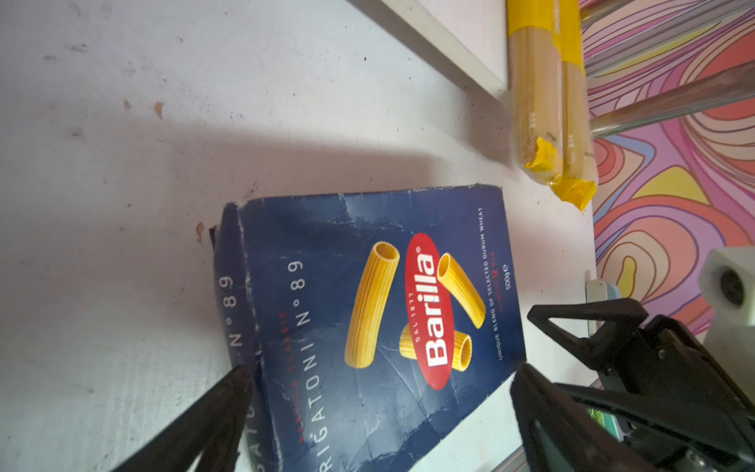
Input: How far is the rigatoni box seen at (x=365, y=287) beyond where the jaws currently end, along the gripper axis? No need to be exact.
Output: 5cm or so.
